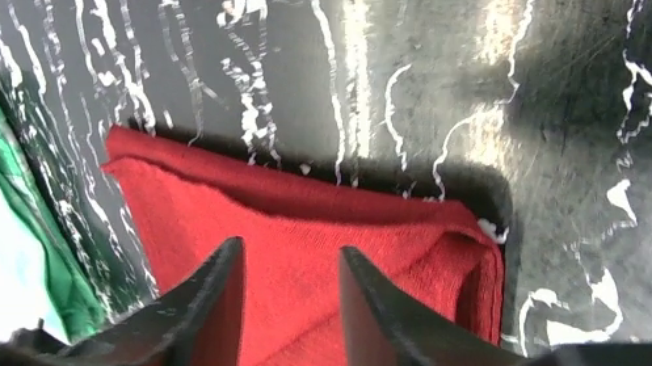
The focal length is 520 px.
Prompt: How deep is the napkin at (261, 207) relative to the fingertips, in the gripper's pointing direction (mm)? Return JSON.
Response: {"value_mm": 66}

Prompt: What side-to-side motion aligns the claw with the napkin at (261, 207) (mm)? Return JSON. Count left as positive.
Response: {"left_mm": 12}

